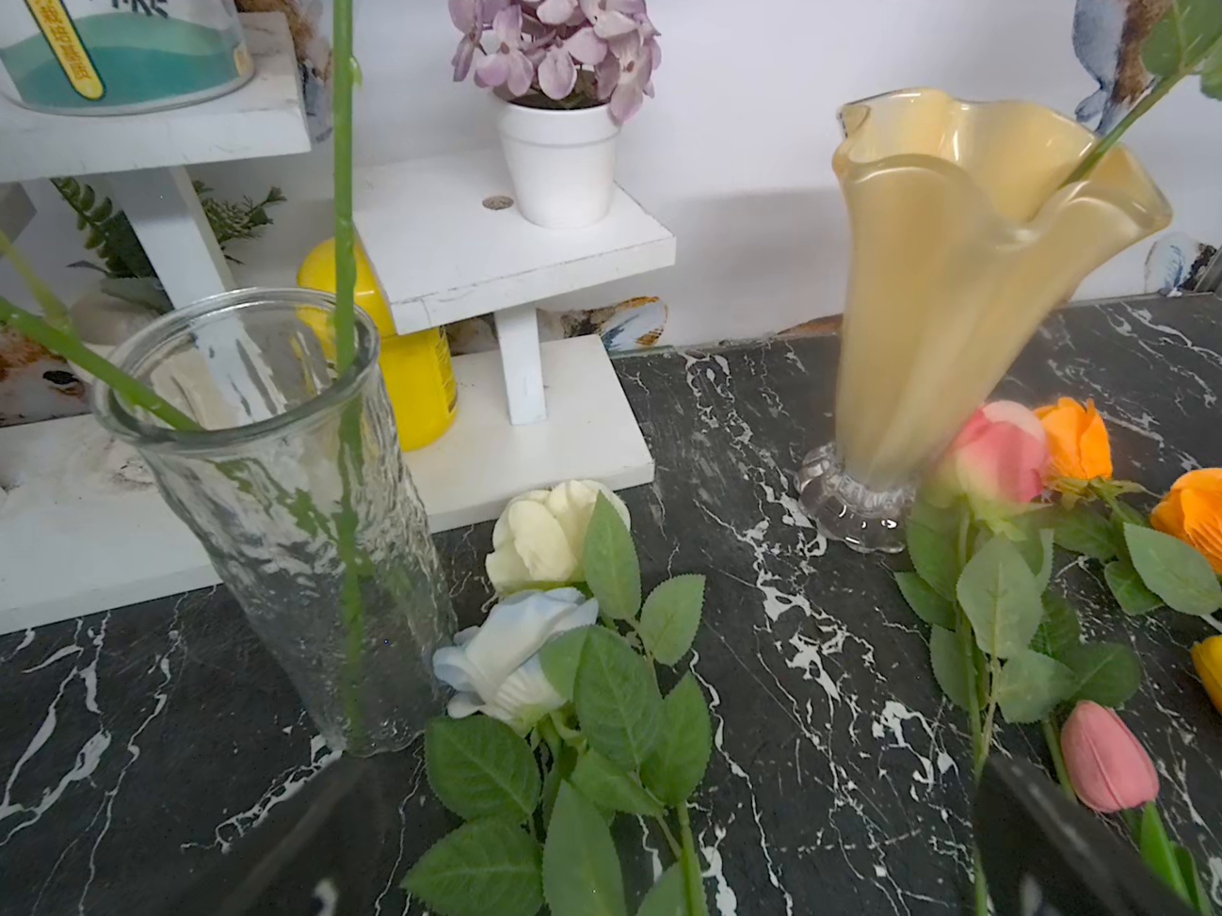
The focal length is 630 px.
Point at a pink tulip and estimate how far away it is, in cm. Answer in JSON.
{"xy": [1112, 772], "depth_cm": 29.0}
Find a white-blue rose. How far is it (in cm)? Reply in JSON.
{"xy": [490, 666], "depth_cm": 28.5}
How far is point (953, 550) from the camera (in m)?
0.376
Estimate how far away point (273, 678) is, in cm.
32.8
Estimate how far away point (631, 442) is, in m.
0.442
